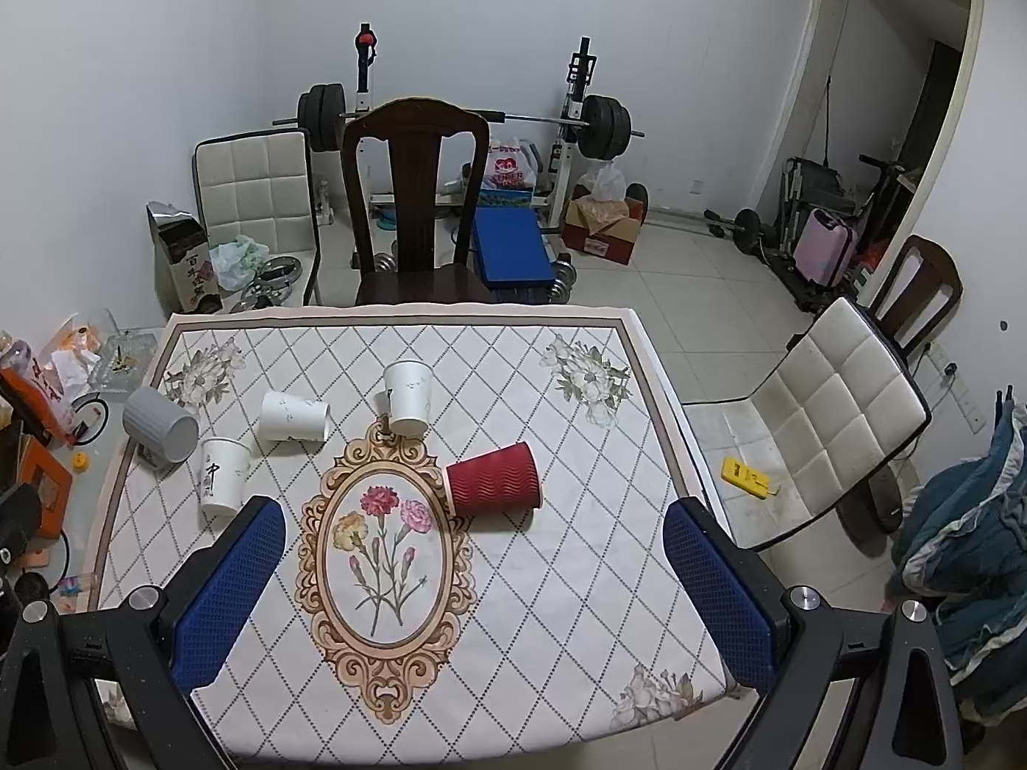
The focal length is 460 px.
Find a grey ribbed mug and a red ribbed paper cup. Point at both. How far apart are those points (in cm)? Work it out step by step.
Grey ribbed mug: at (160, 423), depth ≈ 51.2 cm
Red ribbed paper cup: at (492, 480), depth ≈ 52.0 cm
Offset in the image plane ≈ 45.4 cm
Depth offset = 52.0 − 51.2 = 0.8 cm
Straight-line distance = √(offset in the image plane² + depth offset²) = √(45.4² + 0.8²) = 45.4 cm
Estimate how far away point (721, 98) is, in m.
2.040
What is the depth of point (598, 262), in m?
2.250
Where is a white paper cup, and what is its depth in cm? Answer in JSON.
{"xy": [293, 415], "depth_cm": 56.8}
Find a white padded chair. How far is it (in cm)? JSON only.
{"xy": [840, 415], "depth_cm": 81.7}
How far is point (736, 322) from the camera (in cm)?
205.3
